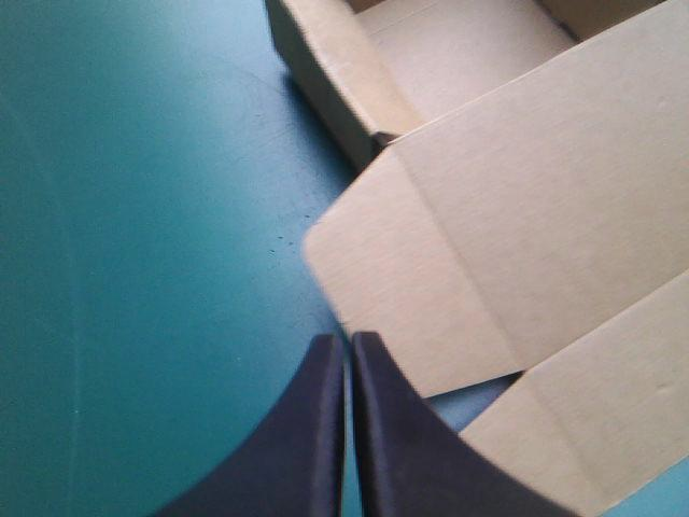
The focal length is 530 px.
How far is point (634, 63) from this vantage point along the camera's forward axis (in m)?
0.350

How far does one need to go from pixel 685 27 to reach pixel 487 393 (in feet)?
0.918

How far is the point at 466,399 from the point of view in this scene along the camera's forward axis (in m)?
0.386

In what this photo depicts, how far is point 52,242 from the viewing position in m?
0.454

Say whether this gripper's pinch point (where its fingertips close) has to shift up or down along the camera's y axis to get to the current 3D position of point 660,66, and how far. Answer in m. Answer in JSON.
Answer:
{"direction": "up", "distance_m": 0.139}

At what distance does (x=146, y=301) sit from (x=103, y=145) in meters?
0.162

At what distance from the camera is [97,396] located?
398mm

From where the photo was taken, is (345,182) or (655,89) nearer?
(655,89)

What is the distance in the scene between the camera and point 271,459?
7.1cm

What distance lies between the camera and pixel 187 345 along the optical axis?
413 millimetres

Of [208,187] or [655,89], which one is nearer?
[655,89]

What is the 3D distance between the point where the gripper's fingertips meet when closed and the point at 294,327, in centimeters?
30.1

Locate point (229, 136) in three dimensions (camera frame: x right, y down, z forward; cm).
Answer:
(-10.2, -8.9, 49.4)

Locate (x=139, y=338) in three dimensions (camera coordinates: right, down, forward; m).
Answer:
(-0.156, 0.083, 0.416)

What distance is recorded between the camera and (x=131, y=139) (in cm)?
49.6

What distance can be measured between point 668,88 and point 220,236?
34.3 centimetres

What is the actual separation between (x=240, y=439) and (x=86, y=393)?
0.400 feet

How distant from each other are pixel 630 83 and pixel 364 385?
337mm

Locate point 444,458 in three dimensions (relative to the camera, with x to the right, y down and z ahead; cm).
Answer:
(1.4, 3.0, 7.0)

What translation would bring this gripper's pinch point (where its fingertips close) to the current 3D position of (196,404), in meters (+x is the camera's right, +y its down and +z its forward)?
(-0.107, 0.095, 0.273)

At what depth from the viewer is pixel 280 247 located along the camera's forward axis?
17.51 inches

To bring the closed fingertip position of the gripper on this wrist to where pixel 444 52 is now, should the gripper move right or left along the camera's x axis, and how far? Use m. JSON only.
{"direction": "right", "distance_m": 0.101}

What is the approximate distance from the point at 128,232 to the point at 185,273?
6.5cm

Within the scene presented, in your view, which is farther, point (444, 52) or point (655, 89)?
point (444, 52)

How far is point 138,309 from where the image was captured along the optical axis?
1.399ft
